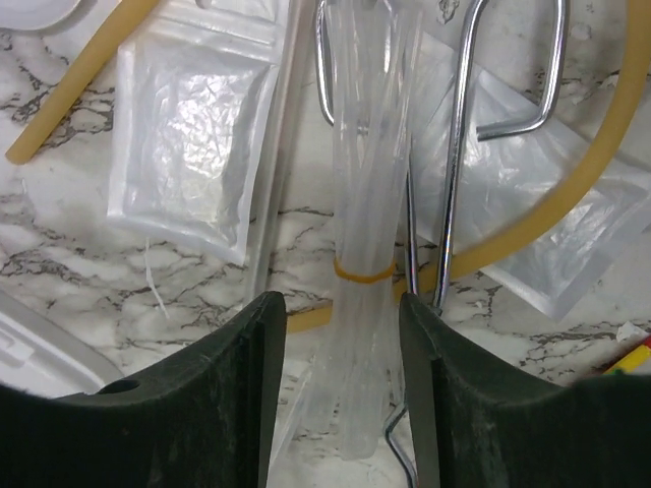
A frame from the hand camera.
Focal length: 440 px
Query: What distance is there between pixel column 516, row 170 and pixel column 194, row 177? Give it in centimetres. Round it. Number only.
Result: 12
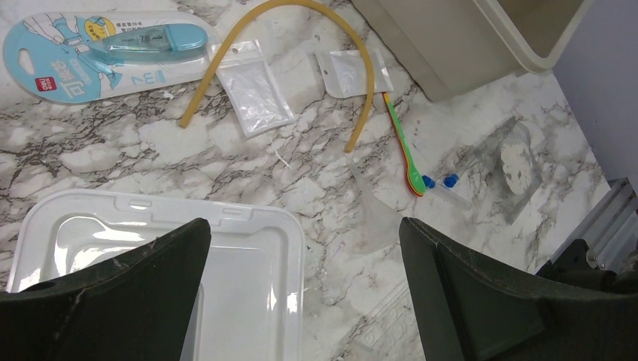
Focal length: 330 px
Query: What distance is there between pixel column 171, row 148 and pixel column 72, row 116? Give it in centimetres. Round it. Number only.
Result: 8
